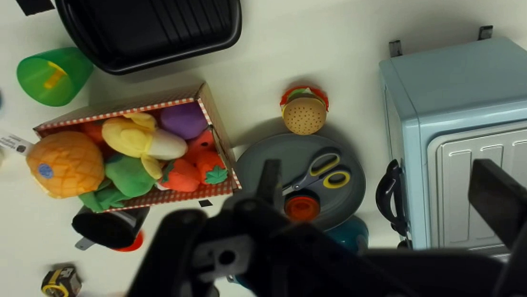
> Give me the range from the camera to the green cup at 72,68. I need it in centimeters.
Approximately 51.0 cm.
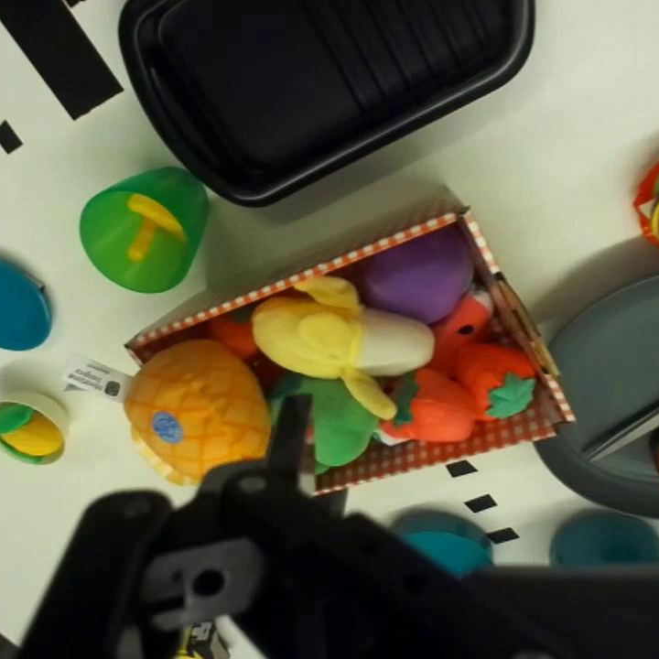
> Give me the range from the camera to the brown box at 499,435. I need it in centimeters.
Approximately 47.5 cm.
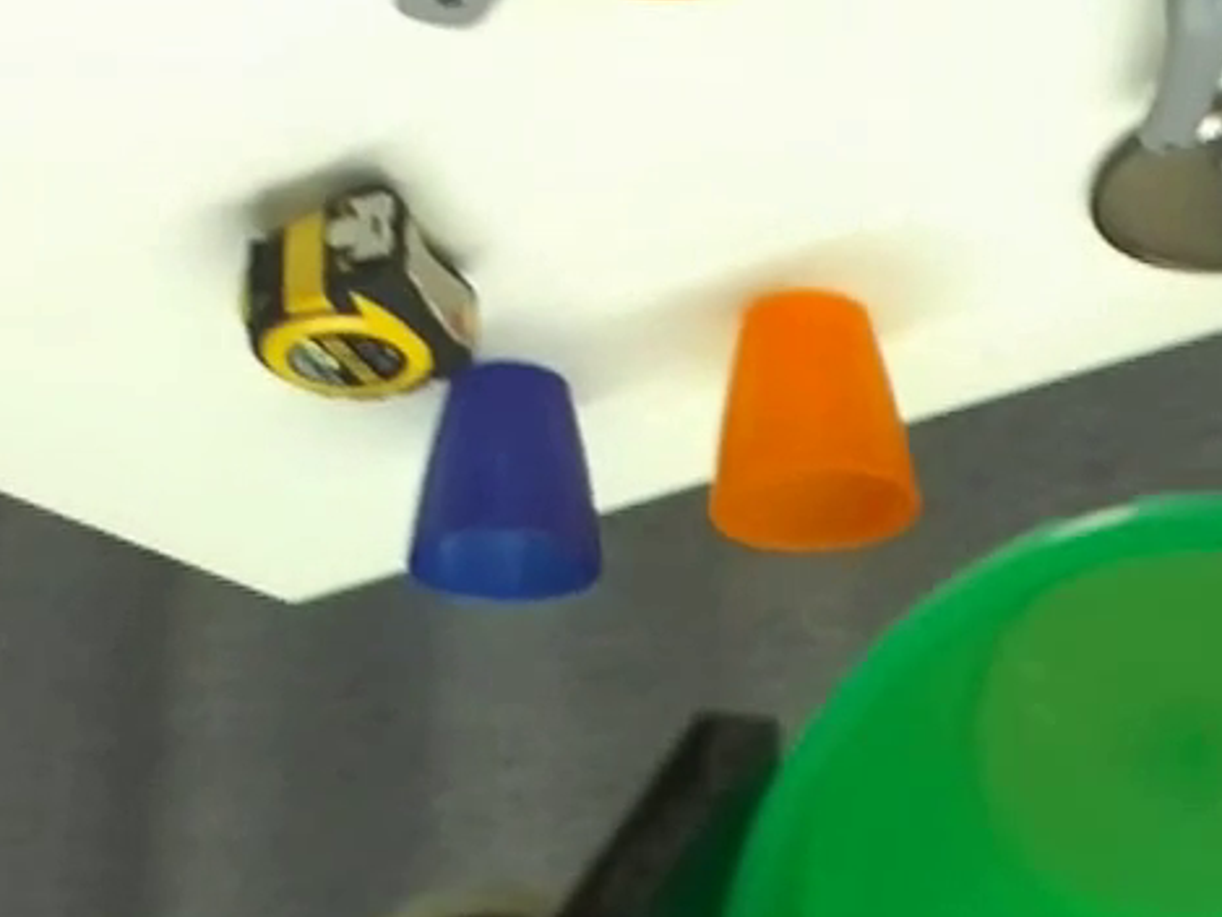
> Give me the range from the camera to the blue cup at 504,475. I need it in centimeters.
Approximately 73.4 cm.
